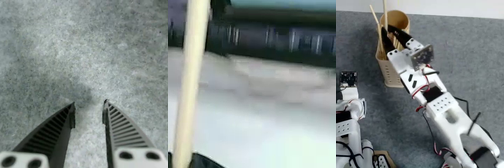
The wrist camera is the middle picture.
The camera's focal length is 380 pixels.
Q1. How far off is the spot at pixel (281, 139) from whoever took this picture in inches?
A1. 16.8

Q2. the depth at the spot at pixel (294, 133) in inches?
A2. 16.5

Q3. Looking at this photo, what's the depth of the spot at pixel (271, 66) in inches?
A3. 15.7

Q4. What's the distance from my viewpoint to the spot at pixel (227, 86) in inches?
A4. 17.1

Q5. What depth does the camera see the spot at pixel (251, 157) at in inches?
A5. 17.6

